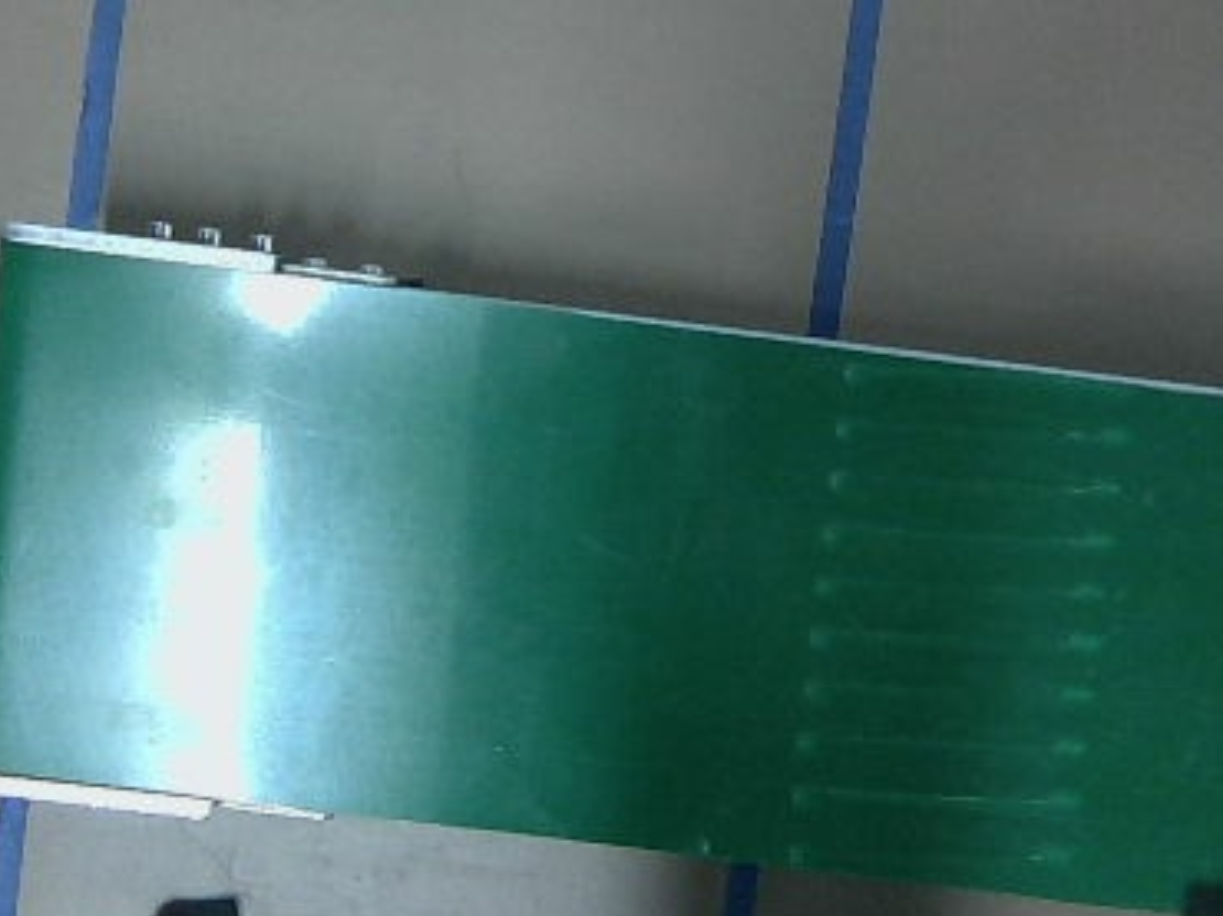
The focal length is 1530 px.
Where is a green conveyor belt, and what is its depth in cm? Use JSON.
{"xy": [414, 553], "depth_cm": 43.1}
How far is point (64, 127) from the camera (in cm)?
49.7
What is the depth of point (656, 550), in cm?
43.1
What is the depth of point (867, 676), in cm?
43.1
